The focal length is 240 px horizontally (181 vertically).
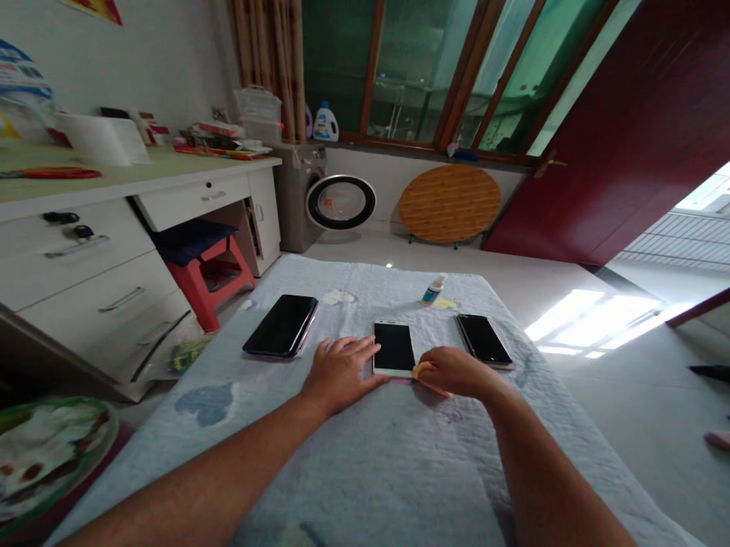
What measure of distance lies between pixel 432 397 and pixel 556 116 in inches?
92.26

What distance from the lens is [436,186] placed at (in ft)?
5.898

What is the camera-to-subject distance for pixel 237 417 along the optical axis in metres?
0.309

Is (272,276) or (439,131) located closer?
(272,276)

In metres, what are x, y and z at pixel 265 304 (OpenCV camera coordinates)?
(-0.205, 0.084, 0.498)

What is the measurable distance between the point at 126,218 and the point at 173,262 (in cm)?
24.6

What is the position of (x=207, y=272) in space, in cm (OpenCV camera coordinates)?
(-90.4, -0.6, 137.7)

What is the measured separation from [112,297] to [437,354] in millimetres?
742

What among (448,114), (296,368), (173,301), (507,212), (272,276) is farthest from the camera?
(507,212)

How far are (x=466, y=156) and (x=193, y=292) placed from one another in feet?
6.804

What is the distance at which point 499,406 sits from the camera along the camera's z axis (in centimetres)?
26.2

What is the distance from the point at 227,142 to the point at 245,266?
0.673 m

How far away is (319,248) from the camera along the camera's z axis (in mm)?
1869

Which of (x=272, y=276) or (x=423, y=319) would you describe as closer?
(x=423, y=319)

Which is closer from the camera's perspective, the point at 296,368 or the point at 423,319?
the point at 296,368

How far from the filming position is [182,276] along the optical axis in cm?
80.5

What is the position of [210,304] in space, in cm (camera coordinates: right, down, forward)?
(-61.2, 16.1, 95.2)

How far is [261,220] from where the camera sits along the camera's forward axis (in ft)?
3.788

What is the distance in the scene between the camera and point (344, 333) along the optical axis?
17.79 inches

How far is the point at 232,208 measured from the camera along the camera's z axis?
952 mm

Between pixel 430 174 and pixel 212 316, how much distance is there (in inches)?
71.90

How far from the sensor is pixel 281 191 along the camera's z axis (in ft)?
4.475

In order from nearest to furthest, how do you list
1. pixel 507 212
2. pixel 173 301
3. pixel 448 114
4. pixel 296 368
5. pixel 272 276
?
pixel 296 368, pixel 272 276, pixel 173 301, pixel 448 114, pixel 507 212
